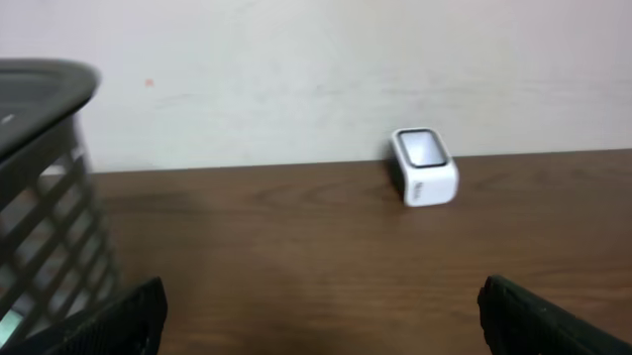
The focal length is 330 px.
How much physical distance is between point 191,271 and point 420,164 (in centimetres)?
37.5

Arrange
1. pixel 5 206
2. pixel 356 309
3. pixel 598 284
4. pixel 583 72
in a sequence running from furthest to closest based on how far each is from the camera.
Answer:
pixel 583 72 → pixel 598 284 → pixel 356 309 → pixel 5 206

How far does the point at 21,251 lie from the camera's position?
0.17 metres

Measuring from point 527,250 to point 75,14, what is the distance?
73.2 cm

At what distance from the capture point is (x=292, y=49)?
1.717 feet

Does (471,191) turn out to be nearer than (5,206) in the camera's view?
No

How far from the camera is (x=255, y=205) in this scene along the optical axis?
0.54 meters

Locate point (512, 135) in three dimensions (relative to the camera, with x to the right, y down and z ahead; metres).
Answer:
(0.396, -0.084, 0.653)

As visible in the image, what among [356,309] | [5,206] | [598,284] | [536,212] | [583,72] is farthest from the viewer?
[583,72]

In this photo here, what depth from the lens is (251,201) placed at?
1.794 feet

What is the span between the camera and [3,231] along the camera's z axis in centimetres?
16.0

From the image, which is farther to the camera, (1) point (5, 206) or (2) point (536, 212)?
(2) point (536, 212)

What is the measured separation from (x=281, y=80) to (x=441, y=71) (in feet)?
0.91

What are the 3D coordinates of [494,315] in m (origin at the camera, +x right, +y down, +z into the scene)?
(0.046, 0.035, 0.083)

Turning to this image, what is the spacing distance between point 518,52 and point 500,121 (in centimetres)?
13.0

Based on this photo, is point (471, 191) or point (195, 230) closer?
point (195, 230)

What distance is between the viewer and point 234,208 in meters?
0.53

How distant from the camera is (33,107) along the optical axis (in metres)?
0.17

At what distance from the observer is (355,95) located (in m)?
0.57

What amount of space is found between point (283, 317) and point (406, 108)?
0.42m

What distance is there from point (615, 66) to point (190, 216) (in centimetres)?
79.4

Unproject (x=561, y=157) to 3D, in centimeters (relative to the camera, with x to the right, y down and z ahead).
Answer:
(51.6, -4.1, 67.5)

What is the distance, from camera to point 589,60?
57.9cm
